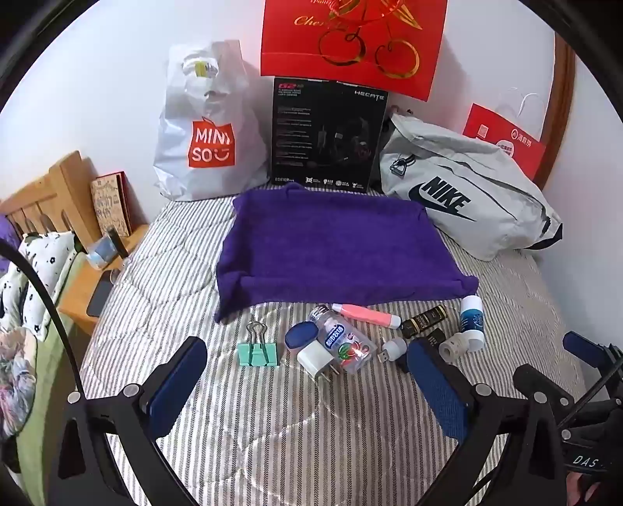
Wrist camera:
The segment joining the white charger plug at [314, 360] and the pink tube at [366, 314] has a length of 93 mm.
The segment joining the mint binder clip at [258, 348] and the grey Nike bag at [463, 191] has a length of 420 mm.
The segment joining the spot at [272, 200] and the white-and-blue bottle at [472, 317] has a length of 366 mm.
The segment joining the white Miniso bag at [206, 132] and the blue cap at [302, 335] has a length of 346 mm.
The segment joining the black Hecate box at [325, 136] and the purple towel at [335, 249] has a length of 227 mm.
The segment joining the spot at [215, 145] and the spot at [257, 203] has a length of 128 mm.
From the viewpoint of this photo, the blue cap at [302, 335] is 236 mm away.
